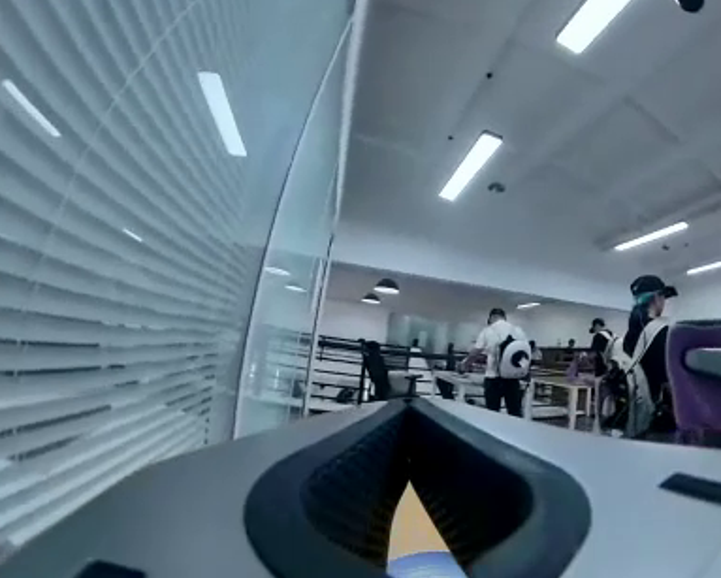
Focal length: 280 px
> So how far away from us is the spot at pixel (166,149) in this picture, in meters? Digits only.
0.271
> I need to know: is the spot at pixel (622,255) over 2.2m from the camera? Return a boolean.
true
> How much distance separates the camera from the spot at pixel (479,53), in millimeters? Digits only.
1908
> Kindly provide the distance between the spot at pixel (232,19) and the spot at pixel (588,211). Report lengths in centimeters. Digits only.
554.2
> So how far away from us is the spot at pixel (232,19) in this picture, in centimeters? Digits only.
27.5
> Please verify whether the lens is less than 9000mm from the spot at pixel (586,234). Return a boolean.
true
